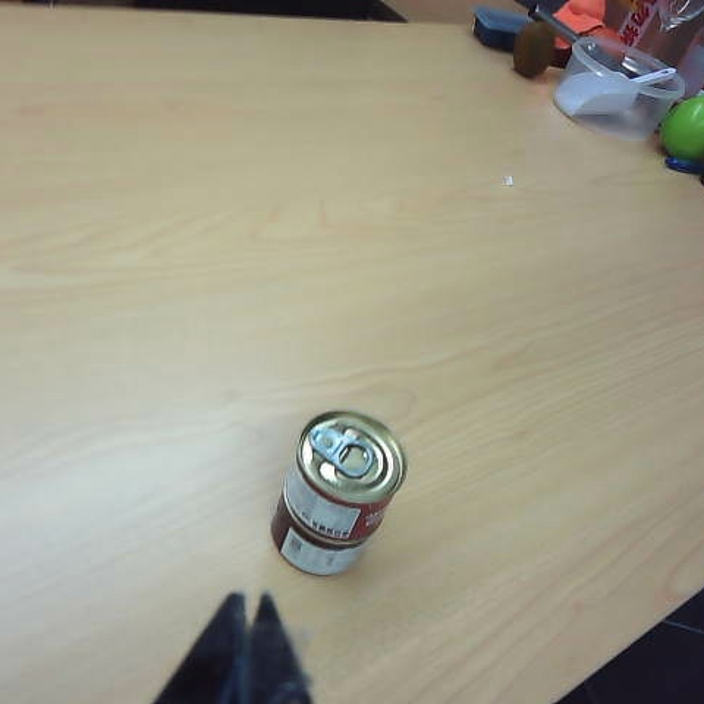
How far left or right of the fingertips is the can at 342,483, in mm? Count right as positive.
Answer: 21
